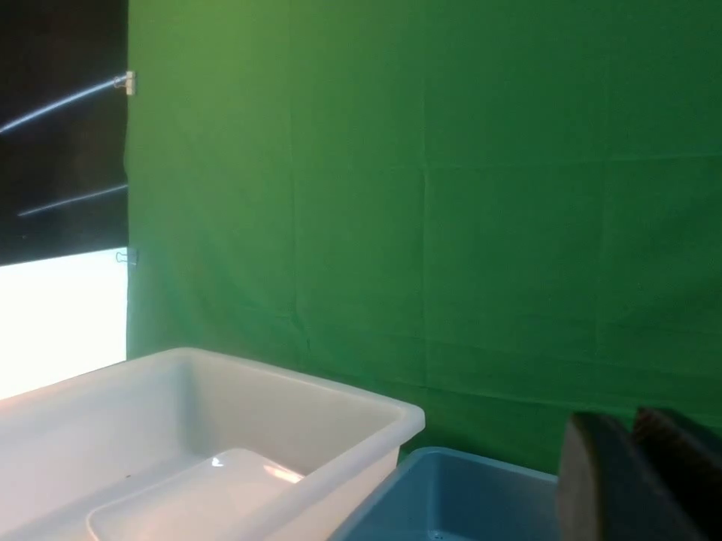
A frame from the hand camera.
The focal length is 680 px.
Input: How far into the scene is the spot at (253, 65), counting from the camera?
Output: approximately 0.864 metres
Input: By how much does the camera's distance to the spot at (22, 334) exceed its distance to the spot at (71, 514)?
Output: approximately 0.486 metres
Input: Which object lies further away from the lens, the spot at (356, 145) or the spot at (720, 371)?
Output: the spot at (356, 145)
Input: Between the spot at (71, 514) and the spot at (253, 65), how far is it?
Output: approximately 0.582 metres
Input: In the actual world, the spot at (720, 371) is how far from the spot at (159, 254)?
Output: approximately 0.740 metres
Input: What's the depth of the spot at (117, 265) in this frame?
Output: approximately 1.058 metres
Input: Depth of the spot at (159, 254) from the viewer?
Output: approximately 1.003 metres
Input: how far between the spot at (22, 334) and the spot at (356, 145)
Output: approximately 0.836 metres
